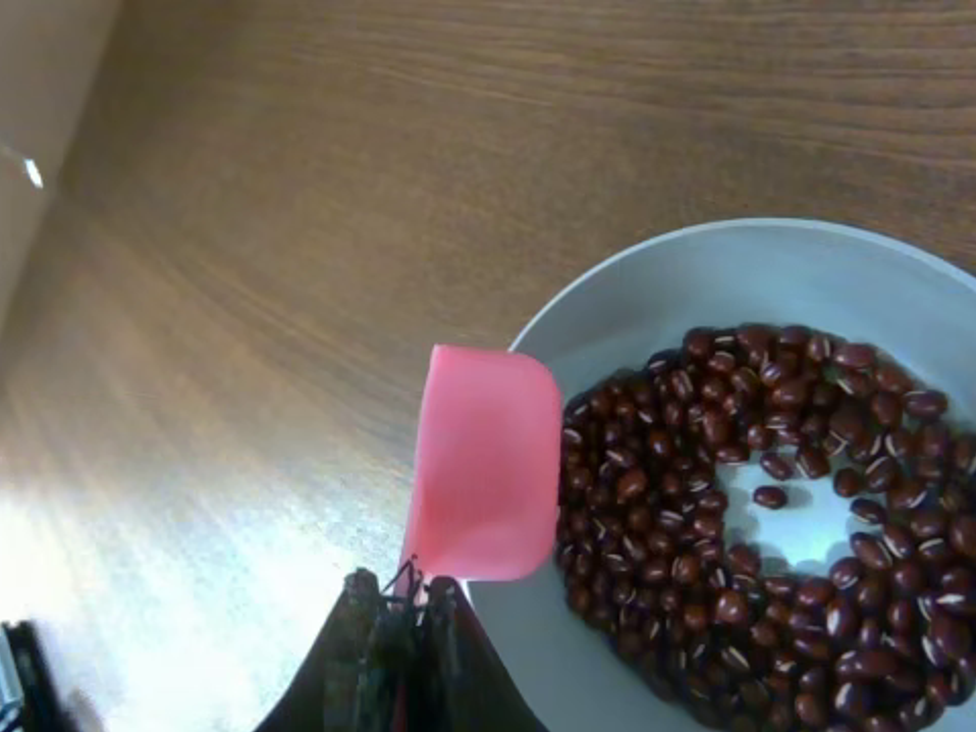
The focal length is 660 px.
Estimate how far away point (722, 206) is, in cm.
22.7
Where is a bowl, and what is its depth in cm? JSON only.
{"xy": [836, 278], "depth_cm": 13.4}
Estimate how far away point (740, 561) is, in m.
0.16
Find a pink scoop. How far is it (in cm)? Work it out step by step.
Location: (483, 512)
Edges: (474, 579), (502, 350)
Span in the image = sqrt((502 - 474)^2 + (579 - 350)^2) = 231 px
Real span: about 3.9 cm
Depth = focal length * real span / span in the image = 660 * 3.9 / 231 = 11.1 cm
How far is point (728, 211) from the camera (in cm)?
22.6
